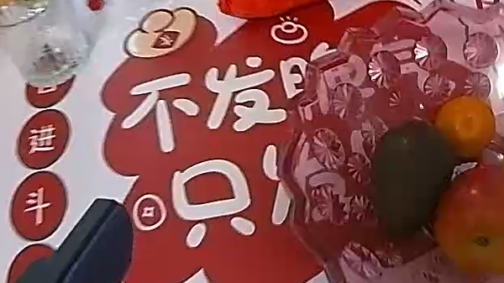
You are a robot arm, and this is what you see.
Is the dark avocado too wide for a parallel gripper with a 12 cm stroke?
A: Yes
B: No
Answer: B
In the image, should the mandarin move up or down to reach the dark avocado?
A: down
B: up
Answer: A
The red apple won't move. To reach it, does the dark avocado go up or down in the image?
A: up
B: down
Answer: B
